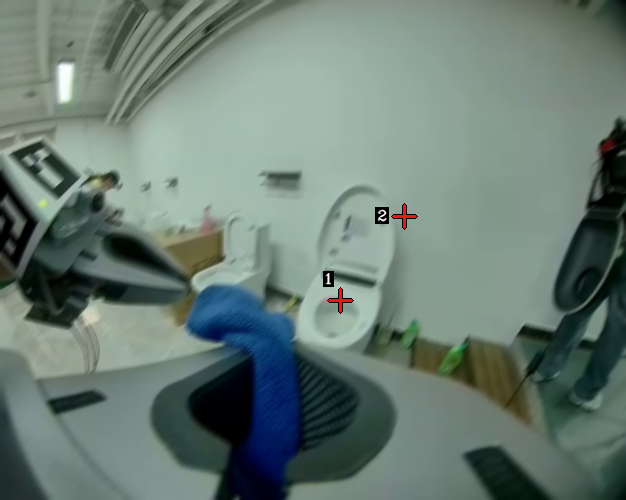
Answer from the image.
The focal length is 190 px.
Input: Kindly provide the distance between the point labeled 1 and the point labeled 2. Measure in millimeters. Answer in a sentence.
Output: distance from the point labeled 1 to the point labeled 2 is roughly 614 millimeters
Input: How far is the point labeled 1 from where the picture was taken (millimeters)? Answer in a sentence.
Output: The distance from the camera to the point labeled 1 is 1053 millimeters.
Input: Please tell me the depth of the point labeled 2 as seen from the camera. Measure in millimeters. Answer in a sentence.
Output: The point labeled 2 lies at roughly 1078 millimeters from the camera.
